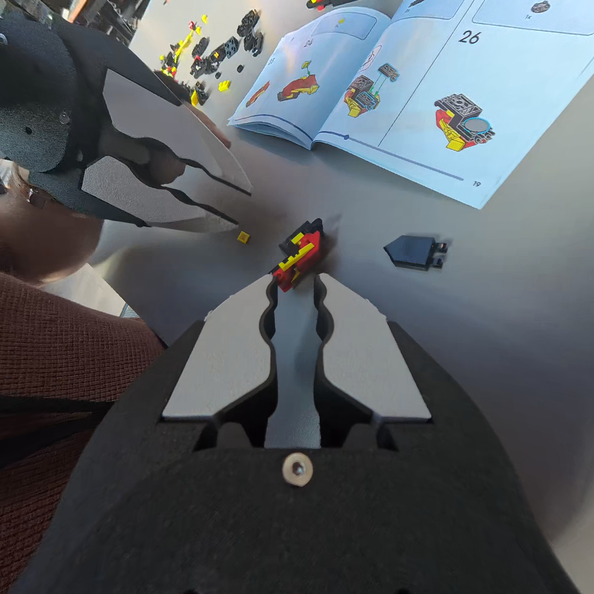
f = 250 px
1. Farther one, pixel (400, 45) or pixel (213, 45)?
pixel (213, 45)
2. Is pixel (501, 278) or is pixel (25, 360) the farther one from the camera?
pixel (25, 360)
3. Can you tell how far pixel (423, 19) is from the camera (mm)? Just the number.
144
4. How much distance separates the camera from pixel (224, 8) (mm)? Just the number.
366
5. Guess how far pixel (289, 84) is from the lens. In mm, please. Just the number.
198
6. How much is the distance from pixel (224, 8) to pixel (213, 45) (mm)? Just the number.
71
